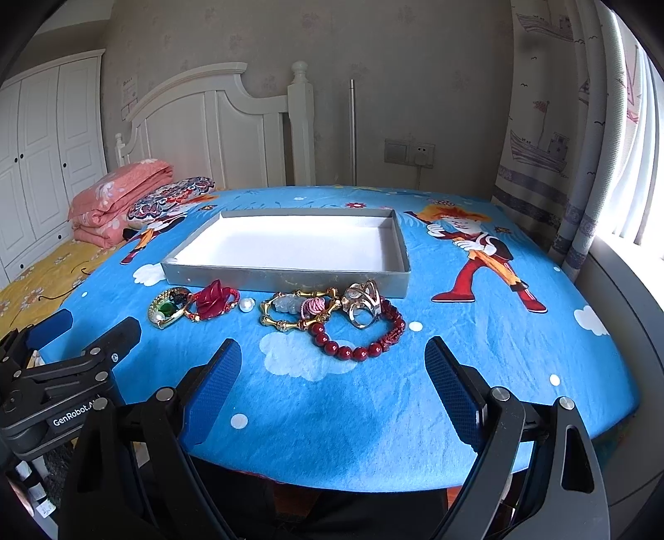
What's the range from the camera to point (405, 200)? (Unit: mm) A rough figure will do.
520
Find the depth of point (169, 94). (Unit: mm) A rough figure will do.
860
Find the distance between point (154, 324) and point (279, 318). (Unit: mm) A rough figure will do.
144
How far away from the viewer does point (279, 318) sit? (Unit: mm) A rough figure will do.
237
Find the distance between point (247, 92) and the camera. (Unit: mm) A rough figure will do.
826
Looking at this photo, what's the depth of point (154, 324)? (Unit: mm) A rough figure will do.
224
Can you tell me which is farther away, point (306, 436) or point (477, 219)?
point (477, 219)
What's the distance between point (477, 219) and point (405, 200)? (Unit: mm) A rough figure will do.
161
